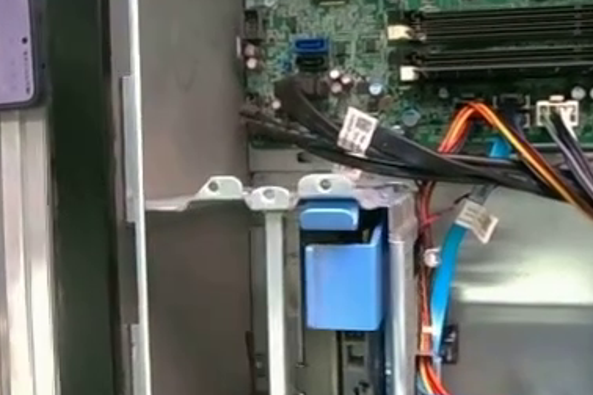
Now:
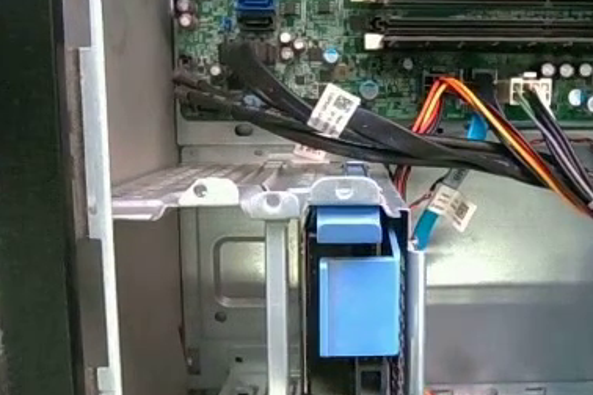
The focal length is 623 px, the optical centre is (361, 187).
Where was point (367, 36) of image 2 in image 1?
[403, 69]
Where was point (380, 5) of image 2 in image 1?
[418, 42]
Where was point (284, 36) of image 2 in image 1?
[333, 73]
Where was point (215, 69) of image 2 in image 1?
[276, 104]
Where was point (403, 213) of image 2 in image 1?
[381, 208]
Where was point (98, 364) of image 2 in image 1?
[131, 322]
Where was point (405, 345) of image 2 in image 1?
[386, 327]
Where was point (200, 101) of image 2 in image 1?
[255, 129]
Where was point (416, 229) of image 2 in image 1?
[444, 240]
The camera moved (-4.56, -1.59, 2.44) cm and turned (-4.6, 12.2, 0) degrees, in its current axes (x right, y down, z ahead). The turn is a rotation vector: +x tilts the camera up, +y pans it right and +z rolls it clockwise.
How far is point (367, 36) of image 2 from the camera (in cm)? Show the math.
In image 1: (403, 69)
Lens distortion: small
Corrected for the turn = (403, 69) rotated by (4.6, -12.2, 0) degrees = (269, 15)
Parallax in x = 269 − 367 = -98 px
Pixels from centre = 269 − 361 = -92 px
Depth = (focal length × move right − pixels from centre × move ahead) / parallax = (623 × (-4.56) − (-92) × 2.44) / (-98) = (-2840.88 − (-224.48)) / (-98) = -2616.4 / (-98) = 26.7 cm
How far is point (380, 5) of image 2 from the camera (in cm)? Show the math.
In image 1: (418, 42)
Lens distortion: small
Corrected for the turn = (418, 42) rotated by (4.6, -12.2, 0) degrees = (285, -13)
Parallax in x = 285 − 380 = -95 px
Pixels from centre = 285 − 361 = -76 px
Depth = (focal length × move right − pixels from centre × move ahead) / parallax = (623 × (-4.56) − (-76) × 2.44) / (-95) = (-2840.88 − (-185.44)) / (-95) = -2655.44 / (-95) = 28.0 cm
